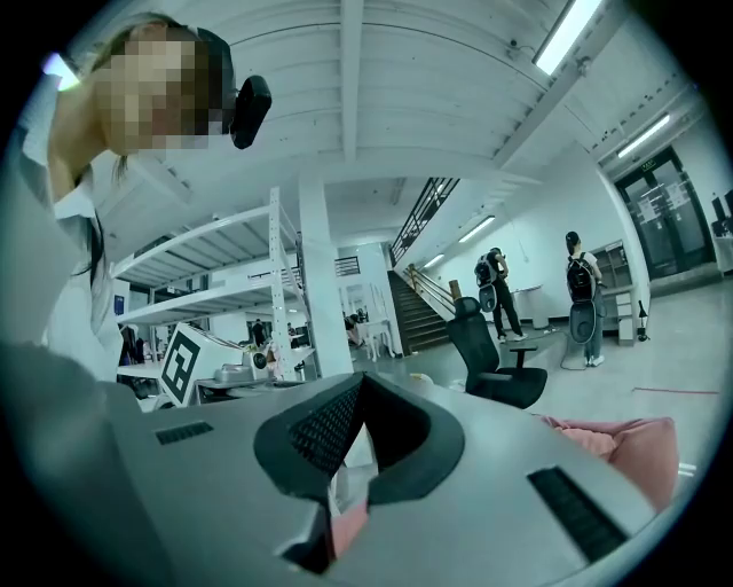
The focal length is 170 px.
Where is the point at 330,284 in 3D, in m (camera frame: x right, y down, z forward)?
(-0.291, -0.040, 1.321)

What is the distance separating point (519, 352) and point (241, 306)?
96.04 inches

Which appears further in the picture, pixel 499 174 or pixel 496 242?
pixel 496 242

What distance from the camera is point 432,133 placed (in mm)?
1469

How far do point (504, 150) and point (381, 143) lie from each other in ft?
5.508

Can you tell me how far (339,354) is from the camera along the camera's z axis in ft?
3.983

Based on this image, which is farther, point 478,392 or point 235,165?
point 235,165

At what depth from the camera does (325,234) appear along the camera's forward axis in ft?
4.605

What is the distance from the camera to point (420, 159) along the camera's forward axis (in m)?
1.712

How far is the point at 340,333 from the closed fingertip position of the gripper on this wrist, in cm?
119.3

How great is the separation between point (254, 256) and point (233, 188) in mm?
1058

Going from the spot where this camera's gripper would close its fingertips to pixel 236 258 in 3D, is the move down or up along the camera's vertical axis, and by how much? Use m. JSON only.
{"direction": "up", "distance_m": 0.338}

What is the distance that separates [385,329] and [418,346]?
0.766m

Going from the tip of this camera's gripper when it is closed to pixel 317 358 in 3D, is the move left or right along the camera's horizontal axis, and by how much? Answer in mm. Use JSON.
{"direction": "left", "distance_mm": 360}

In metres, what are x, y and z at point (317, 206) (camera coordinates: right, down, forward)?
(-0.455, -0.754, 1.450)

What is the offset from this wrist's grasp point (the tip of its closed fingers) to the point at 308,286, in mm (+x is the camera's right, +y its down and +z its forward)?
(-449, -84, 1183)

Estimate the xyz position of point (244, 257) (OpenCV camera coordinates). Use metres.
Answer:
(-1.116, -0.295, 1.360)

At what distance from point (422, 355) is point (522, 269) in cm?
271.1

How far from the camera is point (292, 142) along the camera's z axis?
134.3cm

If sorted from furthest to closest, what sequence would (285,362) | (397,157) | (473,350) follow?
1. (397,157)
2. (473,350)
3. (285,362)

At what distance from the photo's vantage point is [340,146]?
5.022 feet

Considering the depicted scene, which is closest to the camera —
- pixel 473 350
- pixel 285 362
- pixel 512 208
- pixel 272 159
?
pixel 285 362

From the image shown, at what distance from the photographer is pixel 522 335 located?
218.8 centimetres

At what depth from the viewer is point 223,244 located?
107.5cm

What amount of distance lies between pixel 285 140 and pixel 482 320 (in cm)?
257.0

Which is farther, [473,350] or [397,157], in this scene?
[397,157]

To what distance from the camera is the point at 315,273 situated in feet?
4.332
